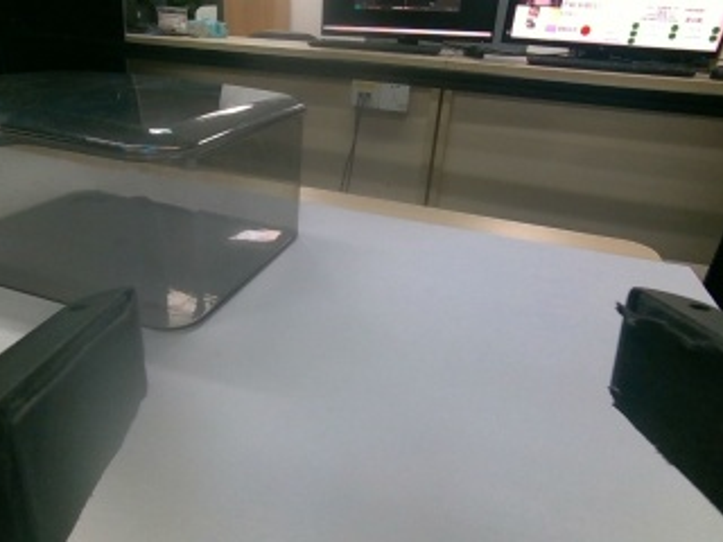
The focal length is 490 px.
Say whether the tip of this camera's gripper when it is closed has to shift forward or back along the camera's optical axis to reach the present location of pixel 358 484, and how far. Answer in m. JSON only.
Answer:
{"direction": "forward", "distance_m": 0.074}

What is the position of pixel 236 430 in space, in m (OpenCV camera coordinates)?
(-0.053, 0.067, 0.204)

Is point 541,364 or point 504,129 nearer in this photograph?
point 541,364

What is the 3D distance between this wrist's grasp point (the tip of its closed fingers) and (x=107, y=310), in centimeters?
5.6

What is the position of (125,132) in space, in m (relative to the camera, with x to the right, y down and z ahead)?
(-0.112, -0.066, 0.226)

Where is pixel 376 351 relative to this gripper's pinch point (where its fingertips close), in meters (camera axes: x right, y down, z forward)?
(0.005, 0.036, 0.147)

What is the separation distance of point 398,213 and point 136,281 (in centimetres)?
31.0

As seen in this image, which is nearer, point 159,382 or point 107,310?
point 107,310

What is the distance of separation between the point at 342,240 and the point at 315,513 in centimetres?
23.8

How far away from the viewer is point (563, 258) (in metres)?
0.380

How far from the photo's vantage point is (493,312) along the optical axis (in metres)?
0.303

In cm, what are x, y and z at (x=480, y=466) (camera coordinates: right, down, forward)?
(4.7, 7.8, 19.9)

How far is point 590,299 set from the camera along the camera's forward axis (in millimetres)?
326

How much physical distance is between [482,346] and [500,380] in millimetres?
28

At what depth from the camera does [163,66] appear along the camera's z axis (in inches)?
59.14

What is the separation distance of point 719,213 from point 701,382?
1.628m

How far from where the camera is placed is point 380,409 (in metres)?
0.222

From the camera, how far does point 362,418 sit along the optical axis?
21.7 centimetres

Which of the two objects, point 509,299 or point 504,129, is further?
point 504,129

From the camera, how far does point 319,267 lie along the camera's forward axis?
341mm

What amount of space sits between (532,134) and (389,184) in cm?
43.9

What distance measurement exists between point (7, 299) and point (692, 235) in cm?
164.2

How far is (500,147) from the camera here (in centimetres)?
146.5

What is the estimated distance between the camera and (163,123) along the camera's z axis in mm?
241

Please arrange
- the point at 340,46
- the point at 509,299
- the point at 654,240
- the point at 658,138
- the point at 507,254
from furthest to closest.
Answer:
the point at 340,46 > the point at 654,240 > the point at 658,138 > the point at 507,254 > the point at 509,299

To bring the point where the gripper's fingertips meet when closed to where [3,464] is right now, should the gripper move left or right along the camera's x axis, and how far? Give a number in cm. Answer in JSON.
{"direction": "left", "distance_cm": 4.3}

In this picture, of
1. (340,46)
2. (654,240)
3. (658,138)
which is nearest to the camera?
(658,138)
